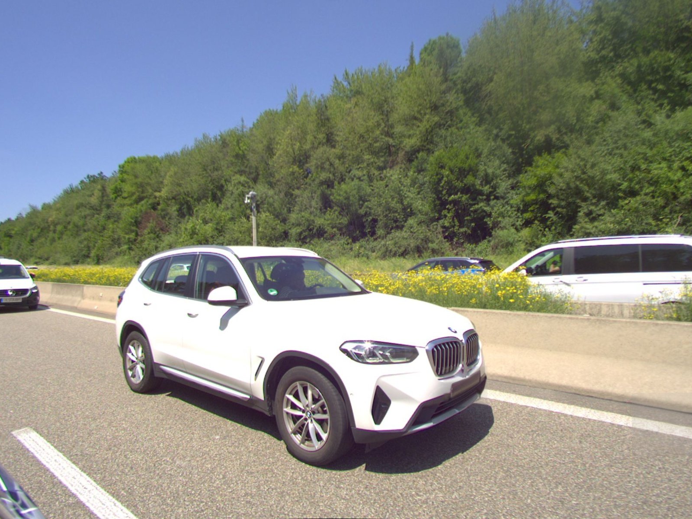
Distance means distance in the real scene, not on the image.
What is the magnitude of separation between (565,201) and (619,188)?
3.07 meters

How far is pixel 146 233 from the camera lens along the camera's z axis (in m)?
76.0

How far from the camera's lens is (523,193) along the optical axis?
34938 millimetres

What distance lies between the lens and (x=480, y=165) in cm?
3564

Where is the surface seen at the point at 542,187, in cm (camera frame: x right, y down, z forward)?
(1499, -539, 3338)

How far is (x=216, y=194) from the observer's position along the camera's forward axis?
74277 mm

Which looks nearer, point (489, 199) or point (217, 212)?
point (489, 199)

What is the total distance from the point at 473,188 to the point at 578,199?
793 centimetres

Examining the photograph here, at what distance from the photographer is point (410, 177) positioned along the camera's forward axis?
40.8 m

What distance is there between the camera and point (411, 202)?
3933 centimetres

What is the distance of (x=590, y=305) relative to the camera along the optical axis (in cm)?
664

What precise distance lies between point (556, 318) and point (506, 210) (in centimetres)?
3064

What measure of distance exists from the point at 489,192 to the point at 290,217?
2551cm

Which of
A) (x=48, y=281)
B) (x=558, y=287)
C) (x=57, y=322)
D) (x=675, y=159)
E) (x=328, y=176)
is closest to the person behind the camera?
(x=558, y=287)

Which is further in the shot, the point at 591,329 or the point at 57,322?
the point at 57,322

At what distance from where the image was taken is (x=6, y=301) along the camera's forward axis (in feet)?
49.4

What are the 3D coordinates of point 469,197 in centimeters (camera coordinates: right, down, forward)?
(988, -488, 3501)

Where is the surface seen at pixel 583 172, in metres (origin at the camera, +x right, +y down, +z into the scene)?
(15.65, -5.56, 28.84)

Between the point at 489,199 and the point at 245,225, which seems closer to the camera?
the point at 489,199

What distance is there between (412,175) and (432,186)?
14.7 feet

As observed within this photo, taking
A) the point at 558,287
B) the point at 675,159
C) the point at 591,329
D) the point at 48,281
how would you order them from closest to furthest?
the point at 591,329 < the point at 558,287 < the point at 48,281 < the point at 675,159

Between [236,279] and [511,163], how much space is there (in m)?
35.3

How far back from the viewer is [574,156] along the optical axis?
2813 centimetres
